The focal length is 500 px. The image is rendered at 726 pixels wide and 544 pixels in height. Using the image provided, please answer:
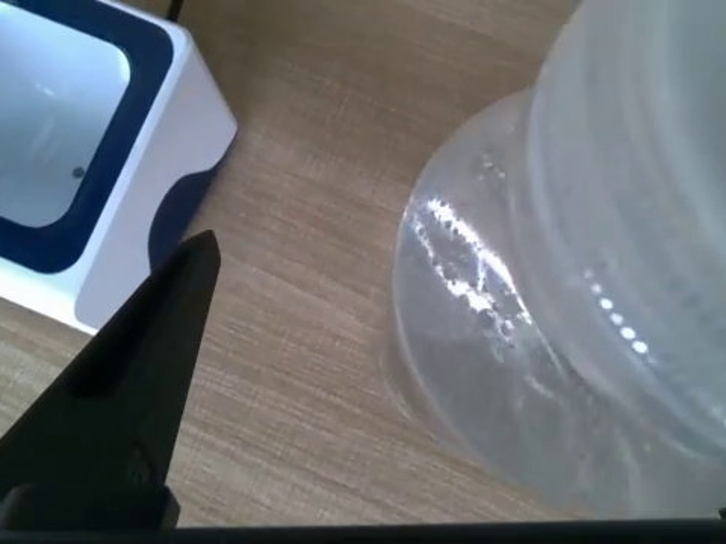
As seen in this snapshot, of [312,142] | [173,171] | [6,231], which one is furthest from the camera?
[312,142]

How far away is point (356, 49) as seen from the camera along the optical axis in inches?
9.90

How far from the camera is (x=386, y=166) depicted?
0.779 feet

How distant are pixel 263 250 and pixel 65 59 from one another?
0.331ft

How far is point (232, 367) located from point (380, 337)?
6.5 cm

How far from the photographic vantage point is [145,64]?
0.167 meters

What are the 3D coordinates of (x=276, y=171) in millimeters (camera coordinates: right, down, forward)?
(-41, -48, 233)

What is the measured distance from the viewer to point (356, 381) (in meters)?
0.213

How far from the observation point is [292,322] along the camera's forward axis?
21.7cm

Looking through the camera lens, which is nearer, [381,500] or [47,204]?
[47,204]

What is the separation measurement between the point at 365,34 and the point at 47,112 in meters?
0.155

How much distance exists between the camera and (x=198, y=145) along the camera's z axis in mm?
199

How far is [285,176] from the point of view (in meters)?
0.232

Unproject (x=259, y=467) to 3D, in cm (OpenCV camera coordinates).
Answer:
(-4.2, 8.0, 20.3)

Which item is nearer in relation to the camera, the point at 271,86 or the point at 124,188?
the point at 124,188

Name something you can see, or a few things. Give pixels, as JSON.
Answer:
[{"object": "clear bottle", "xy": [599, 304]}]

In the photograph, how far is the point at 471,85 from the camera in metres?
0.252

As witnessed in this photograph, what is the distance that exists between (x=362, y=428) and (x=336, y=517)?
3.6 centimetres
